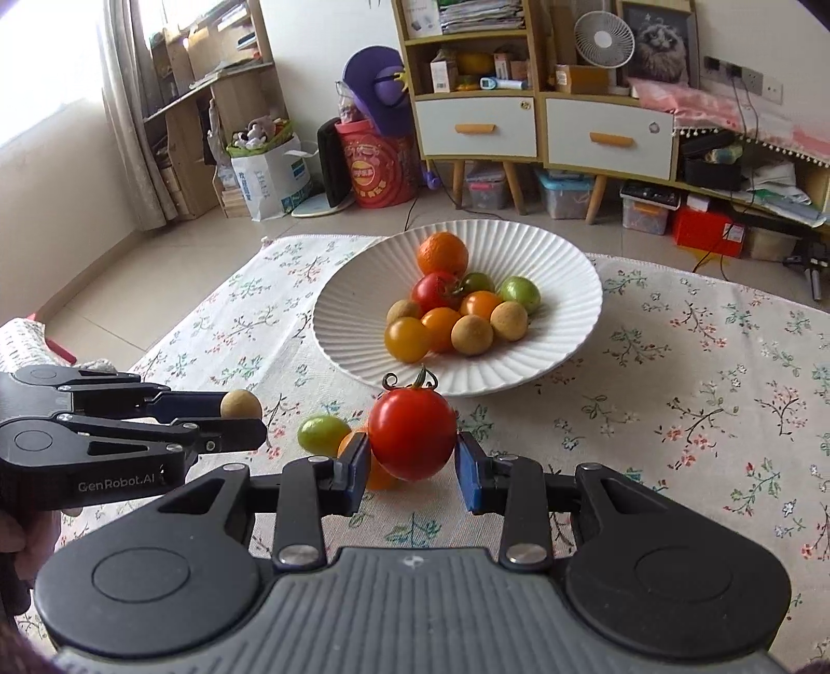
The white ribbed plate at pixel 353,305 is the target. Which way does the green fruit at pixel 517,289 have to move in the image to reach it, right or left?
Answer:
left
Work out the camera-relative left/right, up/down and forward/back move that takes the red tomato at pixel 410,422 to the spot where the white ribbed plate at pixel 353,305 is.
Answer:
4.5 cm left, 5.9 cm up and 16.5 cm forward
The red tomato at pixel 410,422 wider than 1.4 cm?
Answer:
yes
would the green fruit at pixel 517,289 travel farther from the camera or closer to it on its way to the red tomato at pixel 410,422?
Answer:
closer
